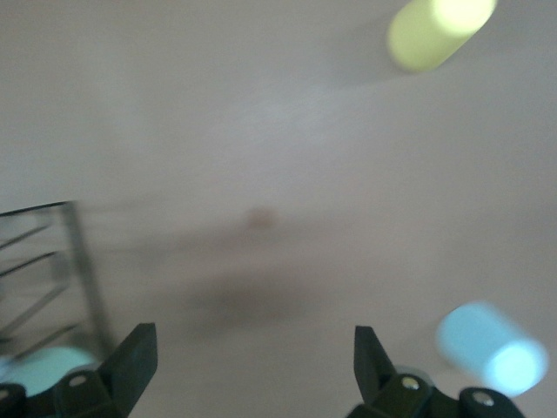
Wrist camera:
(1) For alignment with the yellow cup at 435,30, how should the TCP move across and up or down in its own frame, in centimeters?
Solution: Right: 15.4 centimeters / up: 20.6 centimeters.
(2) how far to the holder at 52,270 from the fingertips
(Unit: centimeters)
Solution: 33.3 centimeters.
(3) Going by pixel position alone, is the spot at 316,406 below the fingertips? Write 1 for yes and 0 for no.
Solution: 1.
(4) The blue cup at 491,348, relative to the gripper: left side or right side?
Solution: Right.
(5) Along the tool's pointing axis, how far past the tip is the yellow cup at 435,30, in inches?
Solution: 6.5 inches.
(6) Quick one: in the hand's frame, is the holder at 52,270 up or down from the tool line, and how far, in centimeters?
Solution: Down: 3.4 centimeters.
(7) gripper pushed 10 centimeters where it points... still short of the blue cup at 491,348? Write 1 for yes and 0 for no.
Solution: 1
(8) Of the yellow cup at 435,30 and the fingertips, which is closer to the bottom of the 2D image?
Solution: The fingertips.
